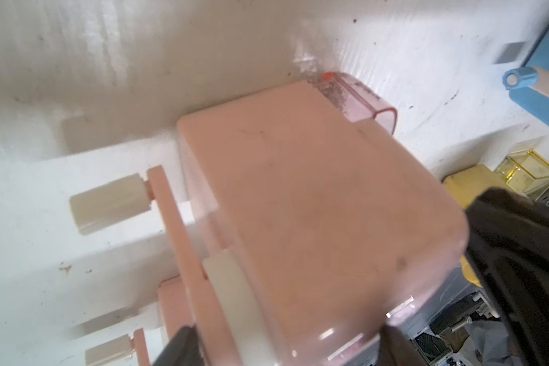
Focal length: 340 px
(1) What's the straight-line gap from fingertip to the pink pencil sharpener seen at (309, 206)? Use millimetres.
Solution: 37
